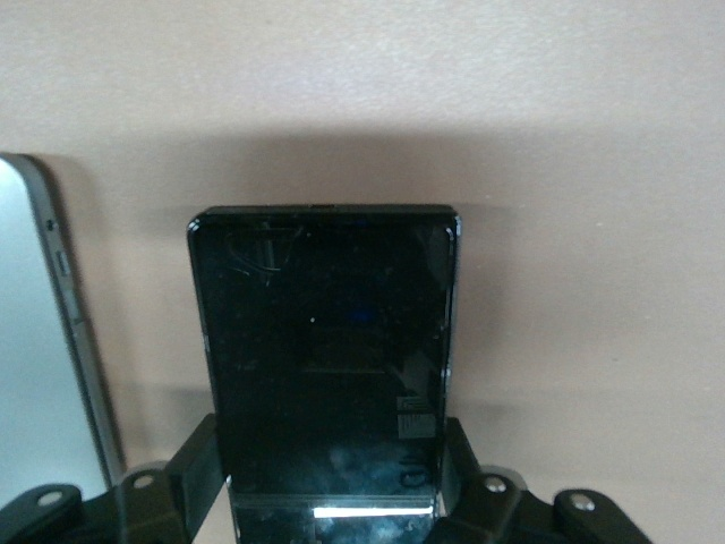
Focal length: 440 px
At which pixel can you see a phone, and how far away, in millimeters?

column 330, row 339, 123 millimetres

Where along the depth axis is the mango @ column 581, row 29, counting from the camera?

No mango in this image.

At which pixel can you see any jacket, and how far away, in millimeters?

Jacket not visible.

